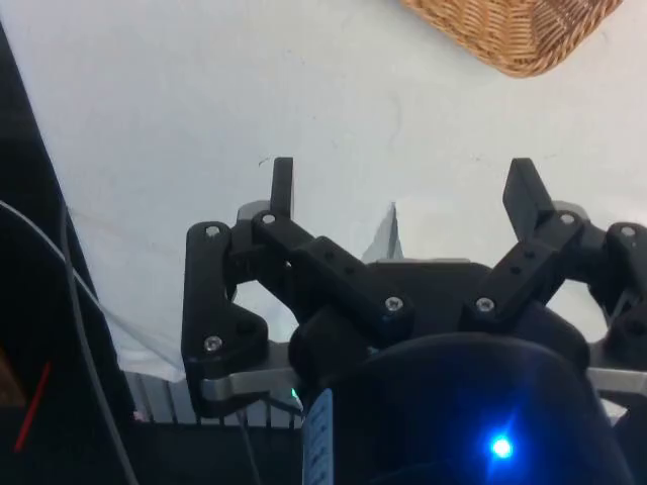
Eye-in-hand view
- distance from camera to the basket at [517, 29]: 51.2 centimetres
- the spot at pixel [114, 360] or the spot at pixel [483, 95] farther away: the spot at pixel [114, 360]
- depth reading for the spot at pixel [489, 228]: 71.3 centimetres
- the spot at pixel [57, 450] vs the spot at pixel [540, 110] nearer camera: the spot at pixel [540, 110]
